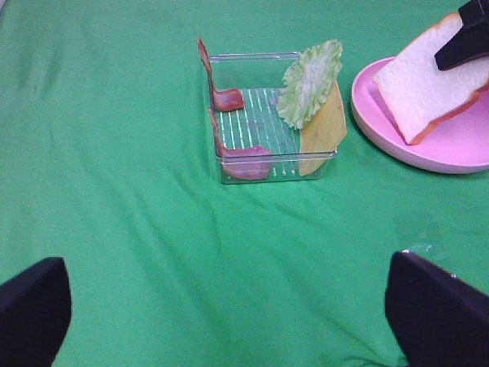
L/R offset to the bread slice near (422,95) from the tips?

right: 23.8 cm

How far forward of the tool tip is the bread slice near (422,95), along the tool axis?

38.0 cm

